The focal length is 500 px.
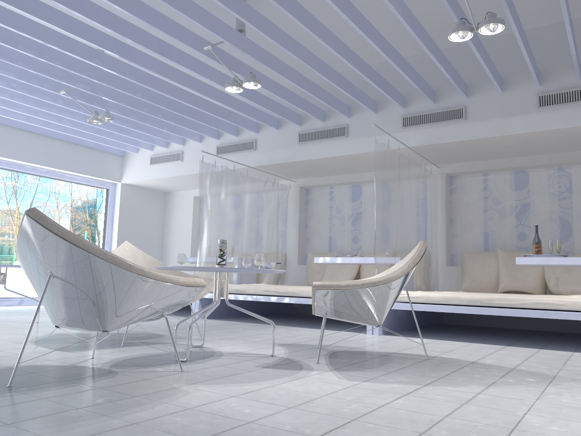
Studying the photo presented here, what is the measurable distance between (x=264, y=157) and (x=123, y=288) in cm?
471

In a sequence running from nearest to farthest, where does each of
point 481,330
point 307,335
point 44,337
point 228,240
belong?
point 44,337, point 307,335, point 481,330, point 228,240

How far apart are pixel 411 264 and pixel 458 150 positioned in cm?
316

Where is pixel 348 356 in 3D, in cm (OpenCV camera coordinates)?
(37, 89, 321)

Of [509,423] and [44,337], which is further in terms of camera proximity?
[44,337]

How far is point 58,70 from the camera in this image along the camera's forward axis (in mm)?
5224

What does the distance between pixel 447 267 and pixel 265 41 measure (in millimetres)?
3470

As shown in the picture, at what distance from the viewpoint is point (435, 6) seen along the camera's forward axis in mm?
4751

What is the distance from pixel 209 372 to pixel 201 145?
5355mm

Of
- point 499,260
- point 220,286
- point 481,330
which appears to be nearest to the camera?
point 220,286

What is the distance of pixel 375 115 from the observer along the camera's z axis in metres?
5.95

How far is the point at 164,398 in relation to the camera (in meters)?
1.96

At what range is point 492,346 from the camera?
13.1ft

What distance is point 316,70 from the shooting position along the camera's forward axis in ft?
15.7

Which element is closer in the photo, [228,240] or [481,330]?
[481,330]

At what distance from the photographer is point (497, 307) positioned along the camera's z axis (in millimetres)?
4085

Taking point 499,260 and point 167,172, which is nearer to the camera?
point 499,260

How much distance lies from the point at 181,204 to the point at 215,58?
4668mm

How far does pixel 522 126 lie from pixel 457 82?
784 mm

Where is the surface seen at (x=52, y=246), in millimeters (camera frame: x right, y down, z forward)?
(-1039, 123, 2197)

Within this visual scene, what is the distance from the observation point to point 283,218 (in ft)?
24.3

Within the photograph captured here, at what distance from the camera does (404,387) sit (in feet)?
7.59

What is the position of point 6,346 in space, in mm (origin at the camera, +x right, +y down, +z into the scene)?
(-1812, 820, 3211)
